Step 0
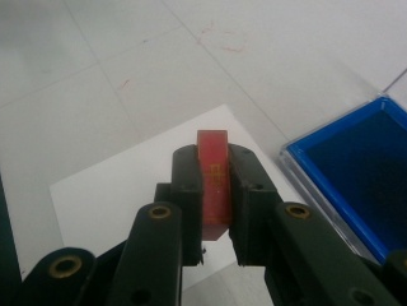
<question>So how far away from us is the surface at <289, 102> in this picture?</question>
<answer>~22.2 cm.</answer>
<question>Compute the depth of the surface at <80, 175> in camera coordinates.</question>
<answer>~19.9 cm.</answer>
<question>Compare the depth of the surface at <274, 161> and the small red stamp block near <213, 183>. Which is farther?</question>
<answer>The surface at <274, 161>.</answer>
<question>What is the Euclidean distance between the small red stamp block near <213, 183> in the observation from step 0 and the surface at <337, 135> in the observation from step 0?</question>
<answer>~12.9 cm.</answer>
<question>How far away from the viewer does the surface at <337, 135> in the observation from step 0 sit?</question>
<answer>~18.7 cm.</answer>
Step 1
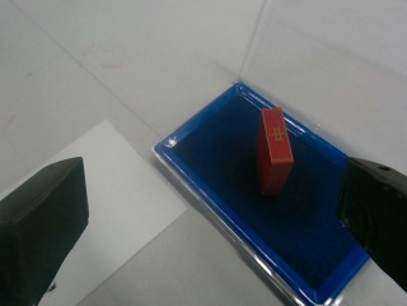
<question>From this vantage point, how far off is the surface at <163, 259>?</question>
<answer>~16.7 cm.</answer>
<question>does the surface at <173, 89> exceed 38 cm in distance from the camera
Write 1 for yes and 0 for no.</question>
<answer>0</answer>
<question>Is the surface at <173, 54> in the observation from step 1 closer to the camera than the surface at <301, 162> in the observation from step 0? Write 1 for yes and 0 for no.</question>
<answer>0</answer>
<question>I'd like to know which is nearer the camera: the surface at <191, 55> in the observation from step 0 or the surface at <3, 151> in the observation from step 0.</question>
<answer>The surface at <3, 151> in the observation from step 0.</answer>
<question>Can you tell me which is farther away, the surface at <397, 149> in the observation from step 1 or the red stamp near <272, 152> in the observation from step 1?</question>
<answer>The surface at <397, 149> in the observation from step 1.</answer>
